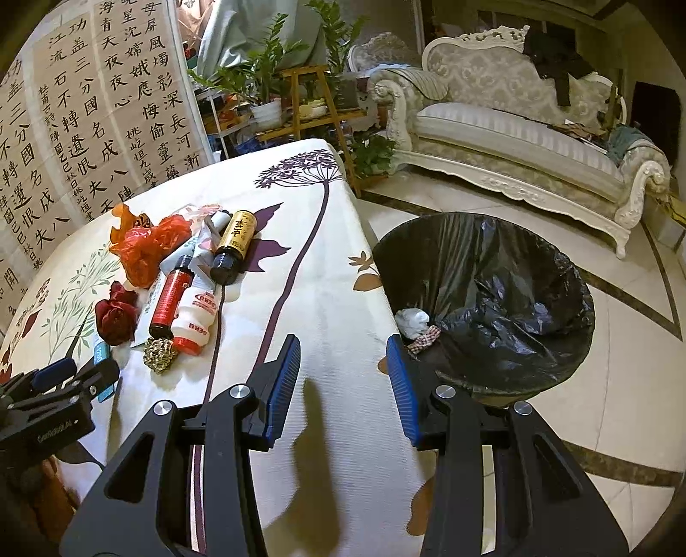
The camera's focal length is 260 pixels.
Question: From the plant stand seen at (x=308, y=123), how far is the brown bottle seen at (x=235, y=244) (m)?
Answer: About 1.141 m.

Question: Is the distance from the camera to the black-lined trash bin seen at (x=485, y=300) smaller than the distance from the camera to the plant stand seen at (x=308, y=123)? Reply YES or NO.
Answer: YES

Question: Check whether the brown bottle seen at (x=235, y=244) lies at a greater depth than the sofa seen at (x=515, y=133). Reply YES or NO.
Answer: NO

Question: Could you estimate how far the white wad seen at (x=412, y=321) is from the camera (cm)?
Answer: Its depth is about 33.4 cm.

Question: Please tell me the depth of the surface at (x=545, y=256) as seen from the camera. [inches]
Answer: Looks like 11.1 in.

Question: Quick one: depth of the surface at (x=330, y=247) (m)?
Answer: Maybe 0.195 m.

